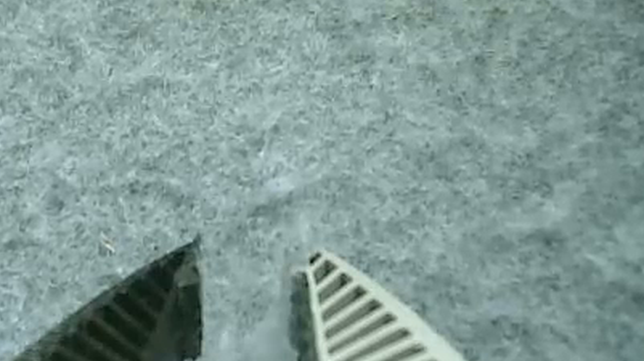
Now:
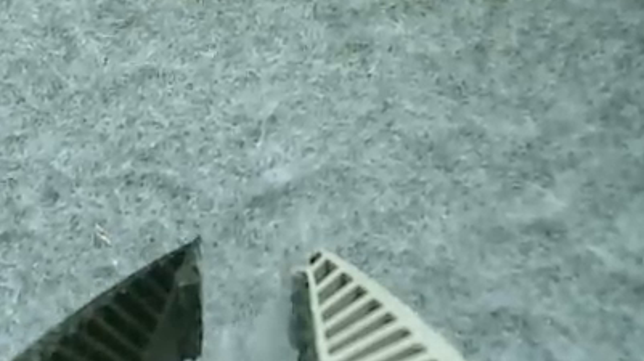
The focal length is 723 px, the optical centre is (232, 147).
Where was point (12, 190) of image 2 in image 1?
[17, 198]
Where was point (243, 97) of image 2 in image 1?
[246, 107]
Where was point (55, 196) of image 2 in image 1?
[60, 205]
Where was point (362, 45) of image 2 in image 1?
[363, 56]
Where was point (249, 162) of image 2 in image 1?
[252, 172]
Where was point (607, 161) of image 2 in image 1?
[606, 171]
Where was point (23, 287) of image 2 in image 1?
[28, 295]
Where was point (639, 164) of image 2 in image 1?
[638, 174]
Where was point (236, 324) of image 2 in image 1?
[239, 332]
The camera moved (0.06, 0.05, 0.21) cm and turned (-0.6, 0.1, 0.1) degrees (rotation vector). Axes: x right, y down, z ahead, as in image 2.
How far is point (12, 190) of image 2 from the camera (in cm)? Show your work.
In image 1: (17, 198)
Lens distortion: small
Corrected for the turn = (17, 198) rotated by (0.6, -0.1, -0.1) degrees = (16, 191)
Shift in x = 16 - 12 = 4 px, too small to triangulate
Depth ≈ 16.8 cm
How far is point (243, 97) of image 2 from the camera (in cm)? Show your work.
In image 1: (246, 107)
Lens distortion: small
Corrected for the turn = (246, 107) rotated by (0.6, -0.1, -0.1) degrees = (245, 99)
Shift in x = 245 - 243 = 2 px, too small to triangulate
Depth ≈ 16.4 cm
